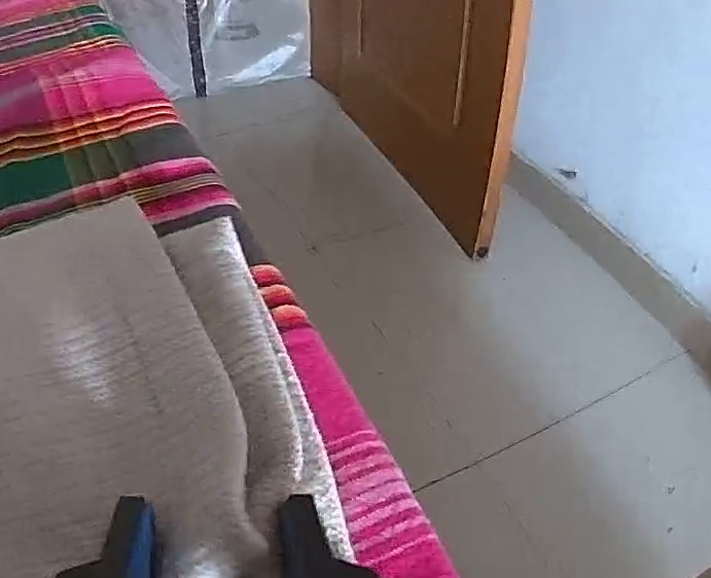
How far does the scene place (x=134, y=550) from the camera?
0.09 metres

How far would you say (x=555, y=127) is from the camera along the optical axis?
145.0 centimetres

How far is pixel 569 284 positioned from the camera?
139.4 centimetres

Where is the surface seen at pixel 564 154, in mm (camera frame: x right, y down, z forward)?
(513, -324, 1458)

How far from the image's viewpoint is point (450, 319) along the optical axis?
4.218ft

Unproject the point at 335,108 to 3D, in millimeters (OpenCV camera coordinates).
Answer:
(-46, -571, 1966)

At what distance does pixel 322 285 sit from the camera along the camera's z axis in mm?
1336

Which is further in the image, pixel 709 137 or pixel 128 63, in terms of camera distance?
pixel 709 137

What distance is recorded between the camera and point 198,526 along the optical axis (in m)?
0.11

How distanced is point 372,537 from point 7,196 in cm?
20.0

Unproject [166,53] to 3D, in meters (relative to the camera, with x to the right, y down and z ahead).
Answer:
(-0.556, -0.746, 1.828)

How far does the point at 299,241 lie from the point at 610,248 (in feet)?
2.41

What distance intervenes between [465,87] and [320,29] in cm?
86.5

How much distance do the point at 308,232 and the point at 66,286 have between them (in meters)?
1.31

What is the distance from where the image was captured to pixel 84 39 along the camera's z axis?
15.21 inches

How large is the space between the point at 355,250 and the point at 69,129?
1157 mm

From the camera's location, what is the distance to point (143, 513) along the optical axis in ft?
0.34

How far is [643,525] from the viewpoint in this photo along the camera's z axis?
37.80 inches

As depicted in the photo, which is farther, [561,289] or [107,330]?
[561,289]

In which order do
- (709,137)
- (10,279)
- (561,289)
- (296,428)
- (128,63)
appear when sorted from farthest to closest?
(561,289)
(709,137)
(128,63)
(10,279)
(296,428)

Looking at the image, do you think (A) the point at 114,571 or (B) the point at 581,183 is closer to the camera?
(A) the point at 114,571

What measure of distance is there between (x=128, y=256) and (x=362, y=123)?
1.73m

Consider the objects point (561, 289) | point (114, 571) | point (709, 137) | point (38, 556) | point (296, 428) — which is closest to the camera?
point (114, 571)
